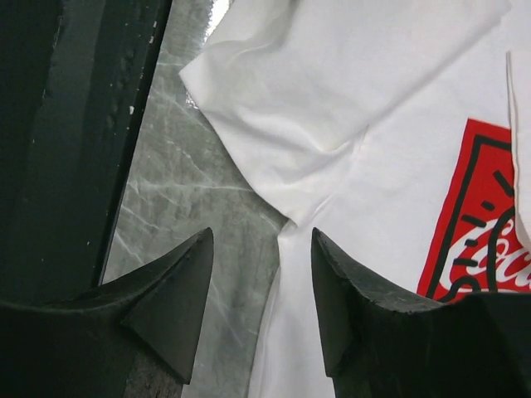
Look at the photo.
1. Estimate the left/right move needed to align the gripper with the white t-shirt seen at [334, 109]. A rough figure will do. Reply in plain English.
0.05 metres right to line up with the white t-shirt.
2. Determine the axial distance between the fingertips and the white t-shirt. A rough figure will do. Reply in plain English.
About 0.12 metres.
